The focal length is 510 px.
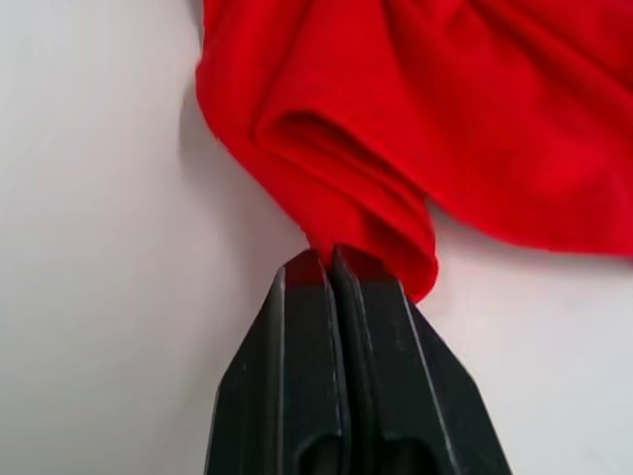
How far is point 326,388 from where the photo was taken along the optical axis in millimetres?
61

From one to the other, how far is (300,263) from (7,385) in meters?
0.069

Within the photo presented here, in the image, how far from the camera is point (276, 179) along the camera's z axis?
0.389 feet

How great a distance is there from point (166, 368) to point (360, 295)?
0.059 m

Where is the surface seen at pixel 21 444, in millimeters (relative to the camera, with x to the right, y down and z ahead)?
(-58, 40, 98)

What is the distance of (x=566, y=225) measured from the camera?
142mm

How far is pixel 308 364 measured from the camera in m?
0.064

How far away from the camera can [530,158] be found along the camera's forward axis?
5.58 inches

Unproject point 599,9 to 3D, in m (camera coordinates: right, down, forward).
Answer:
(0.097, -0.078, 0.171)

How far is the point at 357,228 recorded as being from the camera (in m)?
0.115

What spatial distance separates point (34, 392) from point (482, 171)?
0.120 meters

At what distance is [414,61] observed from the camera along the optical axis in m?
0.149

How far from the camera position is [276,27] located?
141 millimetres

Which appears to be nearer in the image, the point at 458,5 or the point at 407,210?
the point at 407,210

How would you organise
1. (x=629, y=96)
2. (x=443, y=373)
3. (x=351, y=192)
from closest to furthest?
1. (x=443, y=373)
2. (x=351, y=192)
3. (x=629, y=96)

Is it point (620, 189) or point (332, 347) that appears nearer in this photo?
point (332, 347)

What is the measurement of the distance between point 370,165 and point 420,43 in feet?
0.176

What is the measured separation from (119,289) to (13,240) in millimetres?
28

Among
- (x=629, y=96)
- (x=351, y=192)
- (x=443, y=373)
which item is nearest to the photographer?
(x=443, y=373)

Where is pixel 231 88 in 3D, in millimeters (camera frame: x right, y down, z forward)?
(-22, -38, 128)

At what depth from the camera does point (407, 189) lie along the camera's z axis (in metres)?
0.123

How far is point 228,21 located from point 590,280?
0.128 meters

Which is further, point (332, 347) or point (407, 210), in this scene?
point (407, 210)
